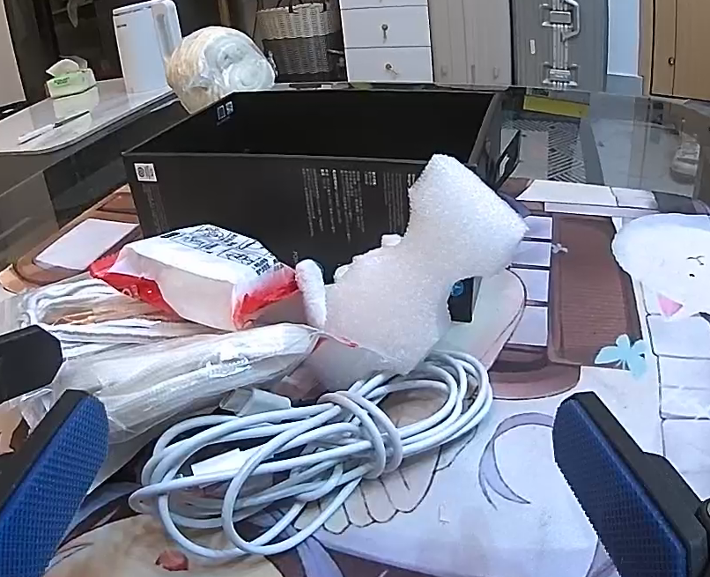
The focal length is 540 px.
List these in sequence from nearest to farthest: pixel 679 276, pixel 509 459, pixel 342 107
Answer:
pixel 509 459, pixel 679 276, pixel 342 107

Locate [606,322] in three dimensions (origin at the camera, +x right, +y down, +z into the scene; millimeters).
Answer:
(115, 17, 229)

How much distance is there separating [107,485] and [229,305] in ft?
0.272

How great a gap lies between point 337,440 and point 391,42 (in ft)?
6.553

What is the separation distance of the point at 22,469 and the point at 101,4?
273.9 cm

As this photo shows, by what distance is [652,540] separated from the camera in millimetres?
68

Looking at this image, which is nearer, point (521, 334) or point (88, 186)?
point (521, 334)

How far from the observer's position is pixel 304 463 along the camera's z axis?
0.153m

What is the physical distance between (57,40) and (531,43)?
2.403 metres

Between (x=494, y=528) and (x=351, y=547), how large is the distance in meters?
0.045

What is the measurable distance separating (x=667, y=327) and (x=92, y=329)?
0.809 feet

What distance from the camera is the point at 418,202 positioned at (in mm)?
170

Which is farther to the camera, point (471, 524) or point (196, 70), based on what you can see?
point (196, 70)

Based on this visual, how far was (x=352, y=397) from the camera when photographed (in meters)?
0.166

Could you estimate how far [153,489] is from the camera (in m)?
0.131

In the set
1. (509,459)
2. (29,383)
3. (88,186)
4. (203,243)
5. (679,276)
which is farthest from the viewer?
(88,186)

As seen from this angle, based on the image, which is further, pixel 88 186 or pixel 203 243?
pixel 88 186

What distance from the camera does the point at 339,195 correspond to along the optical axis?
0.737 feet

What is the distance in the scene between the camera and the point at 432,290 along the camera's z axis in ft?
0.565

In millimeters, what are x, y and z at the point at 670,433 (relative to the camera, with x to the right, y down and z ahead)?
(118, 56, 172)

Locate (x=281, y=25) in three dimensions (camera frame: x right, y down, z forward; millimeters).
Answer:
(-301, -1088, 2047)

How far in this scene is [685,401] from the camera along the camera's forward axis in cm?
18.3

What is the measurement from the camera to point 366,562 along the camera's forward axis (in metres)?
0.148
